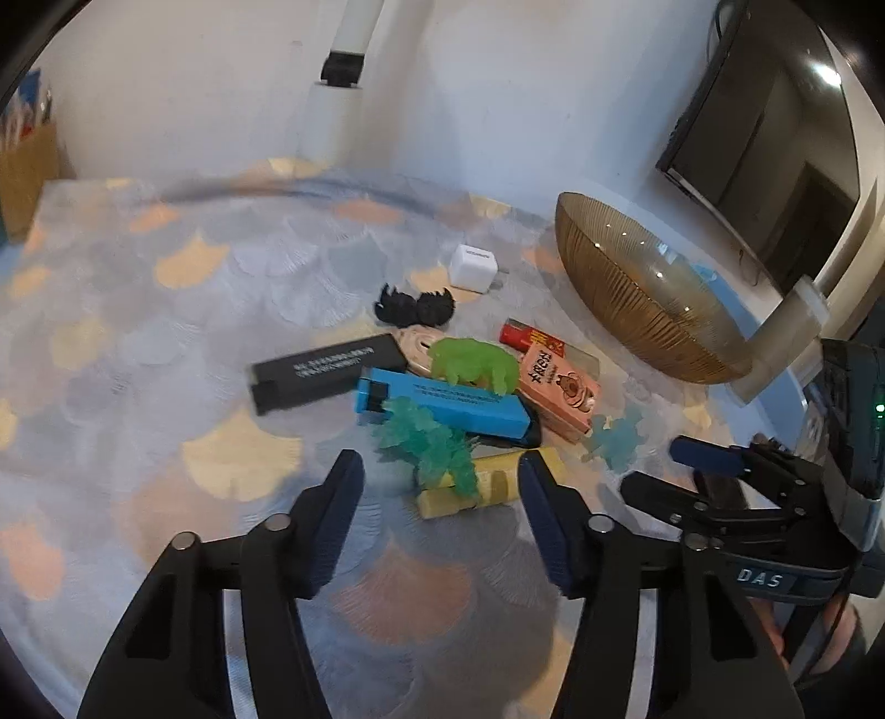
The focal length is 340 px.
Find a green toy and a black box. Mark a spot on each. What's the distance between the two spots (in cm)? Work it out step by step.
Green toy: pixel (476, 363), depth ≈ 15.8 cm
Black box: pixel (327, 371), depth ≈ 15.3 cm
Difference across the image ≈ 7.0 cm
Depth difference = 15.8 - 15.3 = 0.5 cm
Total distance = √(difference across the image² + depth difference²) = √(7.0² + 0.5²) = 7.0 cm
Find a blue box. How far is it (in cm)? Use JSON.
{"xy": [443, 404], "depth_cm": 14.3}
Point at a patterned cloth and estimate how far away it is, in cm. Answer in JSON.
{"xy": [222, 310], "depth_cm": 16.4}
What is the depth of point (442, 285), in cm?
24.5
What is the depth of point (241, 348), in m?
0.157
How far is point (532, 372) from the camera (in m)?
0.187
